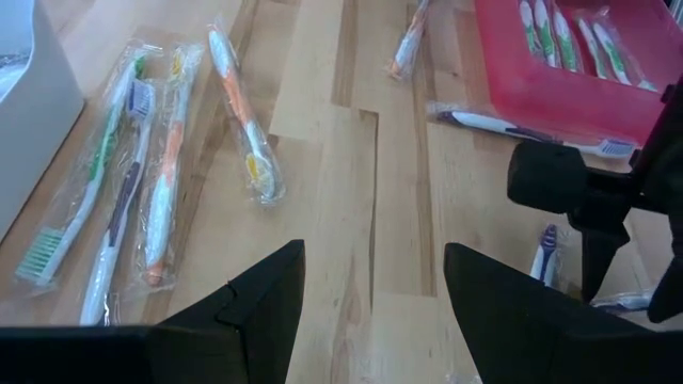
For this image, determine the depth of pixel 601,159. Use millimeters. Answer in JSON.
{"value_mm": 322}
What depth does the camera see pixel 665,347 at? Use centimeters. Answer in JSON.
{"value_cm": 4.1}
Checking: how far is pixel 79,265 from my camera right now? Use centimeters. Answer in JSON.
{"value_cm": 19.1}
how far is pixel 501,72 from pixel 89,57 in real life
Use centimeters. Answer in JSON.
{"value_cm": 35.2}
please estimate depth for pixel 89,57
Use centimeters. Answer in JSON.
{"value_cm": 27.0}
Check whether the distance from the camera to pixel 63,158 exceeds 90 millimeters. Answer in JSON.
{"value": true}
